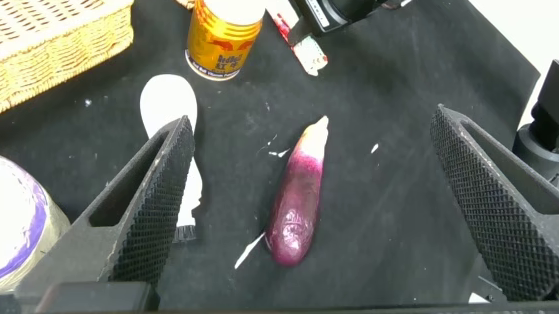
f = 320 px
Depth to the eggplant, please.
around 11.3 inches
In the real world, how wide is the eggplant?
around 1.4 inches
